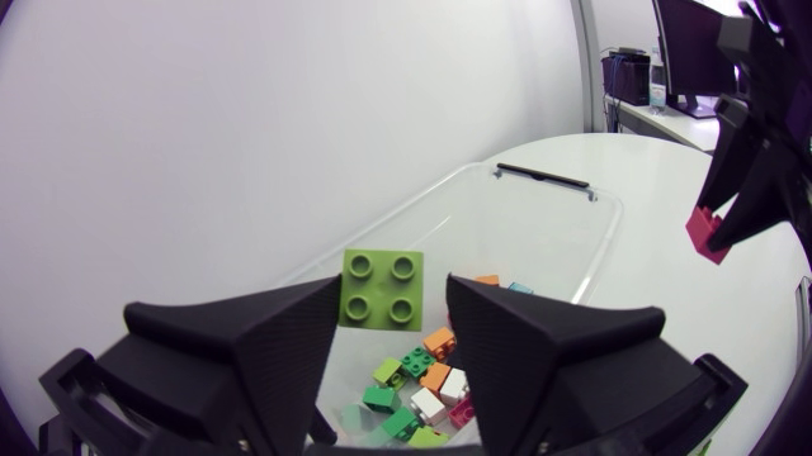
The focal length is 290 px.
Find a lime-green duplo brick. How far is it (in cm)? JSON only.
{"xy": [382, 290], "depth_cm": 9.9}
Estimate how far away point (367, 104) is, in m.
0.516
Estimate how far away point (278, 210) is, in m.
0.464
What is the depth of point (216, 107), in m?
0.352
